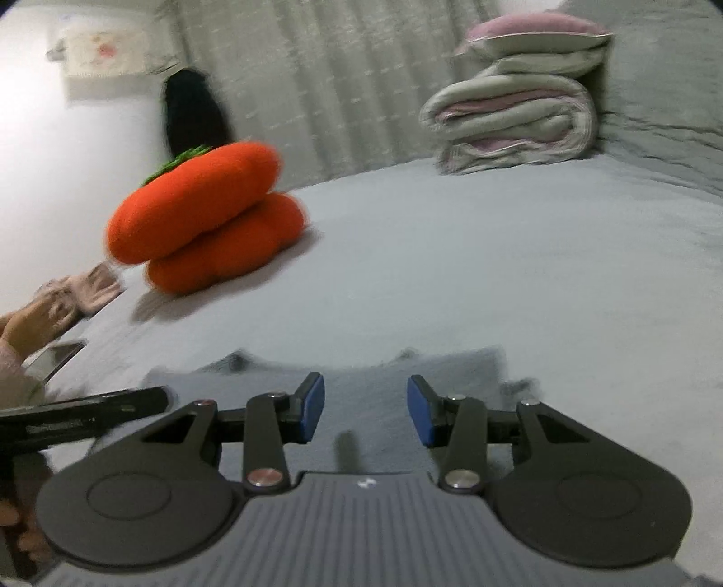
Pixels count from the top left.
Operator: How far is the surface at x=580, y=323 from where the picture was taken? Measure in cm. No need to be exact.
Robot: 19 centimetres
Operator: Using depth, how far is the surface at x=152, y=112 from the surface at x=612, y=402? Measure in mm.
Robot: 2843 millimetres
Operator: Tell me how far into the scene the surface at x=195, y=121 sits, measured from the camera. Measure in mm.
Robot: 1921 millimetres
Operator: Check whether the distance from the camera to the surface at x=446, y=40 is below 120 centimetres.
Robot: No
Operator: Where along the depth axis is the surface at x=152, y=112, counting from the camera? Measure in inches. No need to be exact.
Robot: 73 inches
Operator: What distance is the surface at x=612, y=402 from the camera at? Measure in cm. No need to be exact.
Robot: 13 centimetres
